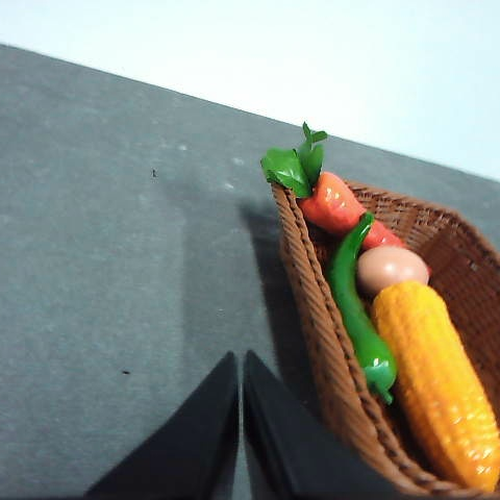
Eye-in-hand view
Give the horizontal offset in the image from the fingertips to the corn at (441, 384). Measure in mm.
107 millimeters right
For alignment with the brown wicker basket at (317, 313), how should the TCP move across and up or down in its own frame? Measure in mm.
41 millimeters right and 52 millimeters down
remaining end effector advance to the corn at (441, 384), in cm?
around 11 centimeters
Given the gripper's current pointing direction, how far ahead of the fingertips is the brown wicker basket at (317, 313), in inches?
around 5 inches
